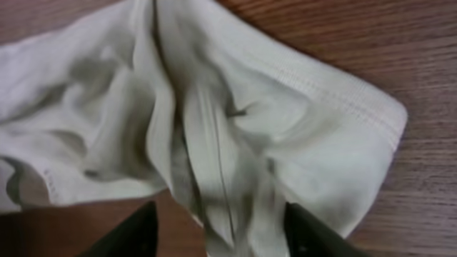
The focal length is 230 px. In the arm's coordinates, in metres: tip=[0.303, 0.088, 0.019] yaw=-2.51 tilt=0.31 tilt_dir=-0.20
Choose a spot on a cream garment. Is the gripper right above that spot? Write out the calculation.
Cream garment: at (158, 100)
Going straight down, the gripper lands at: (234, 191)
Offset right in the picture: about -0.039 m
Offset up in the picture: about 0.043 m
Picture right, in the arm's axes = (cos(yaw), sin(yaw)) = (cos(-2.51), sin(-2.51)) = (-0.807, -0.590)
Picture up, in the arm's axes = (-sin(yaw), cos(yaw)) = (0.590, -0.807)
Move = offset right * picture right + offset up * picture up = -0.039 * (-0.807, -0.590) + 0.043 * (0.590, -0.807) = (0.057, -0.012) m
Goal = tip + move = (0.303, 0.088) + (0.057, -0.012) = (0.360, 0.076) m
Distance to move = sqrt(0.057^2 + (-0.012)^2) = 0.058 m
Lined up (within 0.02 m)? 0.058 >= 0.02, so no
